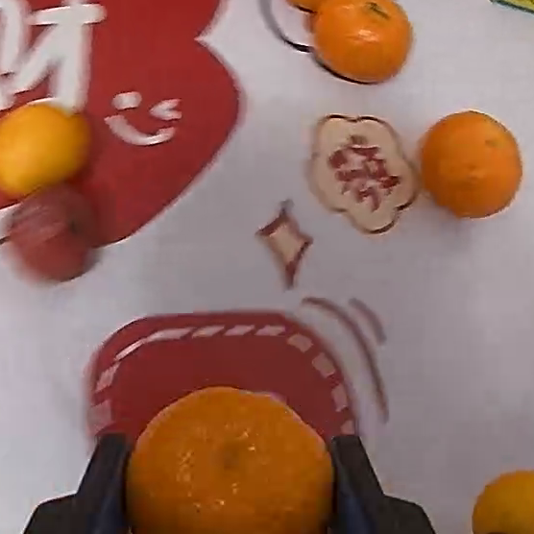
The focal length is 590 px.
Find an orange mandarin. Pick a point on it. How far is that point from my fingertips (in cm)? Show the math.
Where the fingertips would meet: pixel (219, 457), depth ≈ 13.1 cm
Orange mandarin: pixel (230, 487), depth ≈ 9.8 cm
Forward = object depth - fingertip depth = 9.8 - 13.1 = -3.3 cm
Right of the fingertips ≈ 0.2 cm
Down from the fingertips ≈ -0.3 cm
Distance = √(forward² + right² + down²) = √((-3.3)² + 0.2² + (-0.3)²) = 3.3 cm
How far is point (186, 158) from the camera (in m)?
0.226
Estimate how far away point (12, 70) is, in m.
0.224
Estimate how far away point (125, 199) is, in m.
0.216
